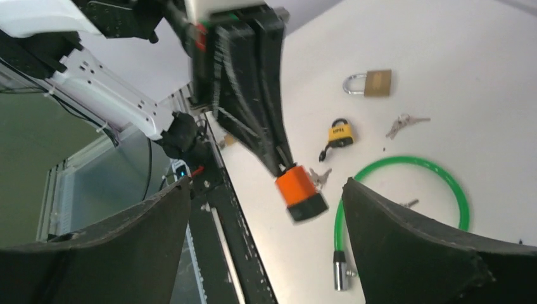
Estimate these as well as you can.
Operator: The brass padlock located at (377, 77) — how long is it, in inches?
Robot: 4.0 in
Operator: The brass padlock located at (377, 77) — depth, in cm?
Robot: 58.1 cm
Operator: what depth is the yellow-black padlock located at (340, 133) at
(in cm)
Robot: 53.4 cm
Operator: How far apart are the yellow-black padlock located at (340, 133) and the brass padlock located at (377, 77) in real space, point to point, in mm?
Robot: 161 mm
